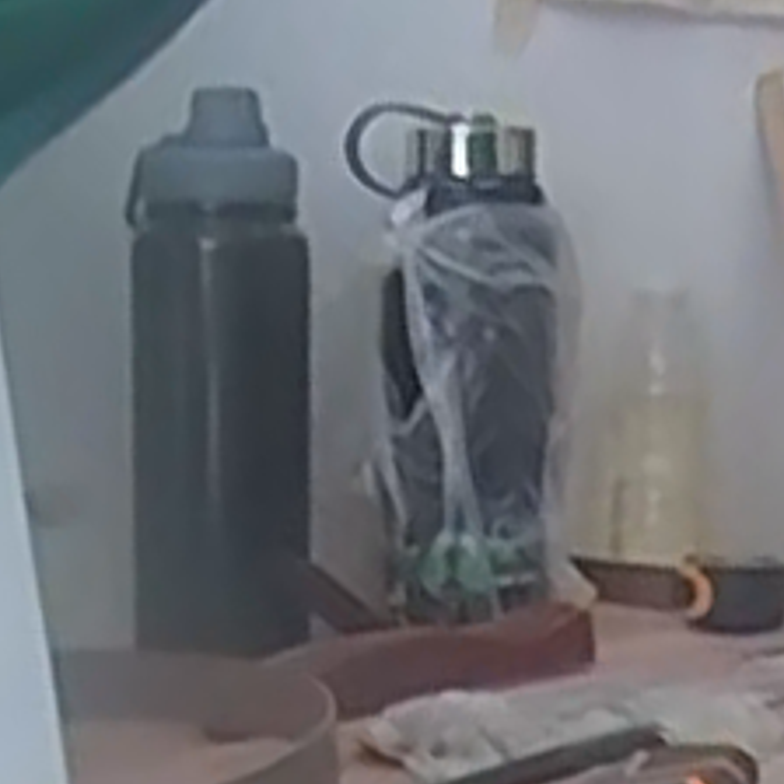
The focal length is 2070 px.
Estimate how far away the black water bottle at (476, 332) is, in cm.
99.9
